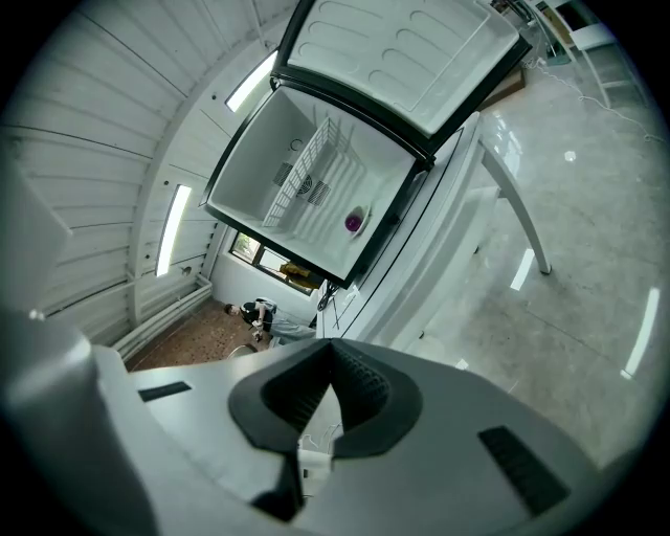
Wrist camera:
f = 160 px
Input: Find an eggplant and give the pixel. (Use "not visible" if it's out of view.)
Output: (355,221)
